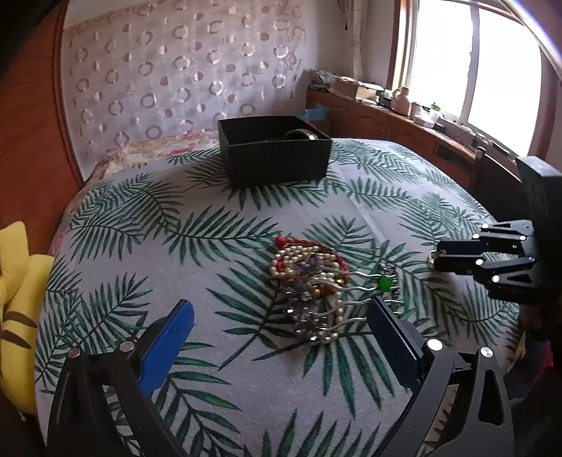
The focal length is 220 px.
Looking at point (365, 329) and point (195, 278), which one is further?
point (195, 278)

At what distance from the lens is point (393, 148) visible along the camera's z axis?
0.42 m

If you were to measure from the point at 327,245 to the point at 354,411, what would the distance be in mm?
138

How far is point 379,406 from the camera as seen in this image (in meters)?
0.10

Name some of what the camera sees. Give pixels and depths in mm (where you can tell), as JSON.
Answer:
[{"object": "yellow plush toy", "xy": [18, 299]}, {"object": "wooden cabinet", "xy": [404, 123], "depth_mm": 1132}, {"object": "green-beaded hairpin", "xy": [385, 281], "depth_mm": 151}, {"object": "palm-leaf bedspread", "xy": [218, 229], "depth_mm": 199}, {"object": "black open box", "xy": [278, 158], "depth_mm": 234}]

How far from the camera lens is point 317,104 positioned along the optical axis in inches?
72.59

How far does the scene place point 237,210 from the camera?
22.0 cm

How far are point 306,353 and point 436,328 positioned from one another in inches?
4.35

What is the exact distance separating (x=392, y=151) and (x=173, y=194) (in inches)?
17.16

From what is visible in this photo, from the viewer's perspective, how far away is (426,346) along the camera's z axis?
0.06 m

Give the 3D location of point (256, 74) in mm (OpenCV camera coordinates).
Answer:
(-227, -1563, 1607)

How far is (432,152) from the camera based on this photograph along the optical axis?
1.02 metres

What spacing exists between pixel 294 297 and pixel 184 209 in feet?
0.51

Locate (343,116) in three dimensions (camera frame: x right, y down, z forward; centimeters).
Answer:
(55.2, -107.7, 162.5)

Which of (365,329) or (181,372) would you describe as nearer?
(181,372)

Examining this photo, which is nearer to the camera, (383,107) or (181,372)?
(181,372)

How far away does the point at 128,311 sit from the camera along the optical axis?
0.13 m

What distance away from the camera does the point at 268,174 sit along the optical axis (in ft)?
0.81
